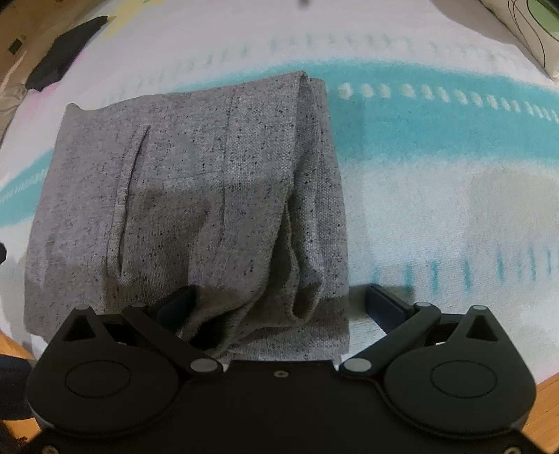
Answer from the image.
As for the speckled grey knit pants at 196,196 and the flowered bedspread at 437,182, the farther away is the flowered bedspread.
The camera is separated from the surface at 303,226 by 105 mm.
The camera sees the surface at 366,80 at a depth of 157 mm.
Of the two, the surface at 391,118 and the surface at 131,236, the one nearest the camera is the surface at 131,236.
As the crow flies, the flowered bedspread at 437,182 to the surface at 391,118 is 51 mm.
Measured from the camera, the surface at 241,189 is 111 mm away.
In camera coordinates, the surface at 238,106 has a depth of 121 mm.
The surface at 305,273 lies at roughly 104 mm from the camera.
